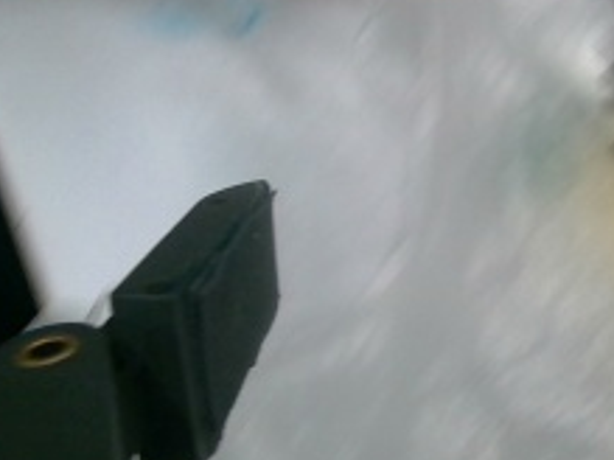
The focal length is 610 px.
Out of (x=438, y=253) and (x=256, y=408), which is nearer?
(x=256, y=408)

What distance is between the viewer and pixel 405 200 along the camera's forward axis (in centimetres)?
24.2

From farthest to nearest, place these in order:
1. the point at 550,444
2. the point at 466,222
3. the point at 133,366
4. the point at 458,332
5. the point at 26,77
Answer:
the point at 26,77
the point at 466,222
the point at 458,332
the point at 550,444
the point at 133,366

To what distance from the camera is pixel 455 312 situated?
214 mm

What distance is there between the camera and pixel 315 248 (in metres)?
0.23

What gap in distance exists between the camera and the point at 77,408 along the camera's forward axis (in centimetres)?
6.2

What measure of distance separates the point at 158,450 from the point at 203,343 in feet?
0.05

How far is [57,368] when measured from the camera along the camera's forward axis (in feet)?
0.22

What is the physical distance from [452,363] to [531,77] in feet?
0.55

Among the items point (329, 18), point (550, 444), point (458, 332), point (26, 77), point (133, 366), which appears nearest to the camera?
point (133, 366)

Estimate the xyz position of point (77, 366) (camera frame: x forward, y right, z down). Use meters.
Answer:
(0.068, -0.023, 0.014)

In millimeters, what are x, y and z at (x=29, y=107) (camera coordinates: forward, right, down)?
(259, -107, -48)

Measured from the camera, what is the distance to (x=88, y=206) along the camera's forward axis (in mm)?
233

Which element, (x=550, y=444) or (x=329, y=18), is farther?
(x=329, y=18)

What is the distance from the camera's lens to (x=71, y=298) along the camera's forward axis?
0.21 metres

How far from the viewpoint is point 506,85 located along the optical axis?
289 millimetres

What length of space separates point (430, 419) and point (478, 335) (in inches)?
1.39

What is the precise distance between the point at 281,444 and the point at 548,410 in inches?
3.39

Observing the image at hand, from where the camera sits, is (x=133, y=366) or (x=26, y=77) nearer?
(x=133, y=366)

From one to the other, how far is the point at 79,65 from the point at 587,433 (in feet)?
0.81

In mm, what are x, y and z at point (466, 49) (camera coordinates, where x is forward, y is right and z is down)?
(304, 83, -94)

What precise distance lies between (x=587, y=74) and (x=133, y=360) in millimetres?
296

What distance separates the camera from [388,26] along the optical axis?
0.31 metres
